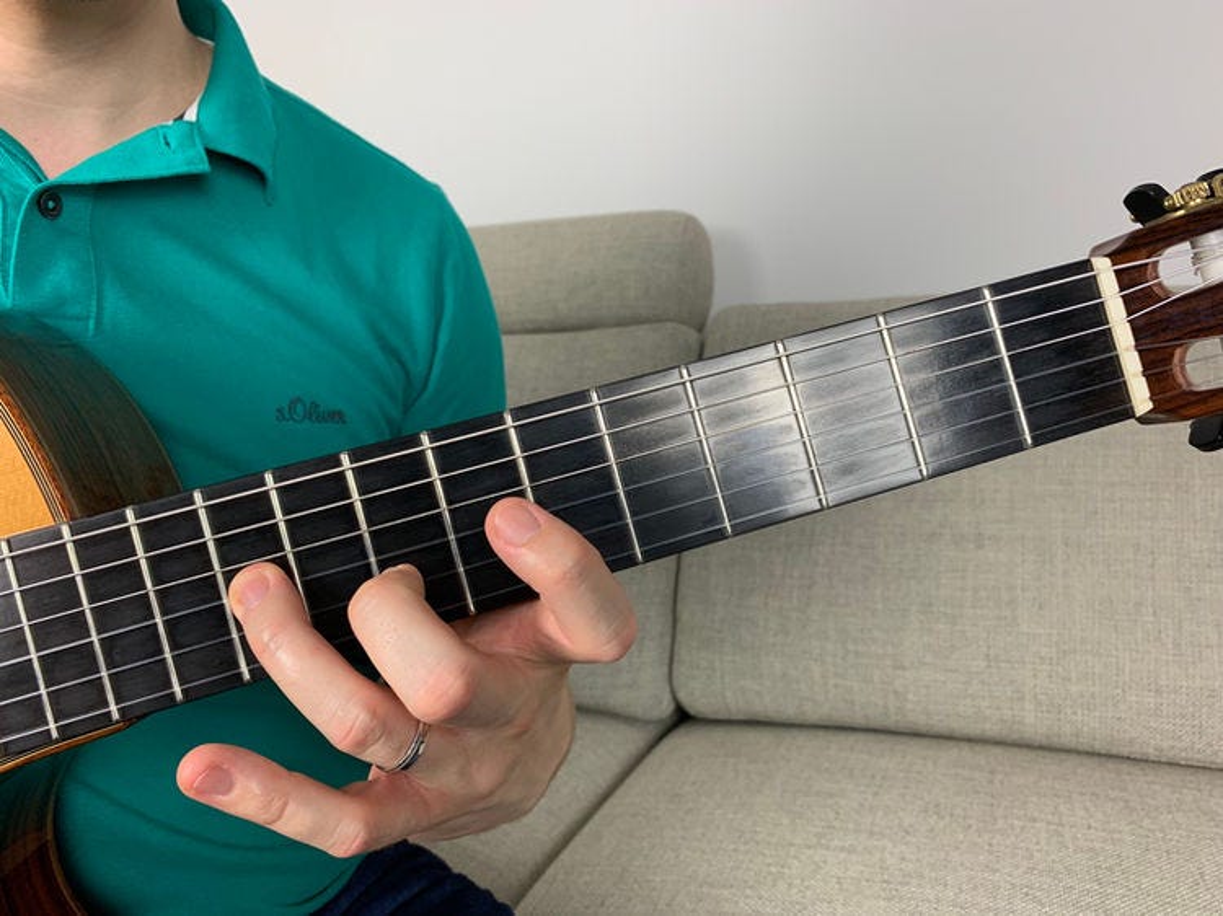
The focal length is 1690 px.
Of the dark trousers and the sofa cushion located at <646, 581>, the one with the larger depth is the sofa cushion.
